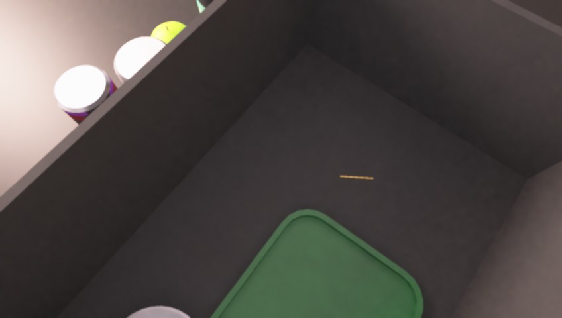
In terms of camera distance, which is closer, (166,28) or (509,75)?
(509,75)

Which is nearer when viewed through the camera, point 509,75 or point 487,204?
point 509,75

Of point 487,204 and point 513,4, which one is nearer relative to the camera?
point 513,4

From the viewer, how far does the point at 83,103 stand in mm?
433

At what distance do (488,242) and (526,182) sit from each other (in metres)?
0.106

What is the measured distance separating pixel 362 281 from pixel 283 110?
0.866 feet

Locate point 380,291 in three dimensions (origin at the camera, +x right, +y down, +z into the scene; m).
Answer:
(0.124, 0.165, 0.466)

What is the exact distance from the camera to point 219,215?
19.89 inches

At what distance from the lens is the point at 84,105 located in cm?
43.2

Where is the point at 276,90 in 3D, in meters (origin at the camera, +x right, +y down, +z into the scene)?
(-0.007, -0.105, 0.578)

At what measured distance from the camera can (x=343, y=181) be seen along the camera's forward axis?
0.523m

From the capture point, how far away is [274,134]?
1.805 ft

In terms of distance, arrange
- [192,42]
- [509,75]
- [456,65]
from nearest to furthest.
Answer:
[192,42] < [509,75] < [456,65]

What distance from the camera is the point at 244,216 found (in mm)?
505

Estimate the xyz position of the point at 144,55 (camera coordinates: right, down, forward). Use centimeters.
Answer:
(-17.1, -12.9, 47.2)

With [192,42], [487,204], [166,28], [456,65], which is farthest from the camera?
[166,28]

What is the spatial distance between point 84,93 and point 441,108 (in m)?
0.462

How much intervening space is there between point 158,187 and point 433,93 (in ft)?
1.267

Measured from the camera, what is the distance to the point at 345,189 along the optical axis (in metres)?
0.519

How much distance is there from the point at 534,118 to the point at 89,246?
0.531 meters

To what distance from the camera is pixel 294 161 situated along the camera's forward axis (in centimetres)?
53.5

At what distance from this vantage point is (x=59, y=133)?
0.554 metres

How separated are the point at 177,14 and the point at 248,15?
278 mm
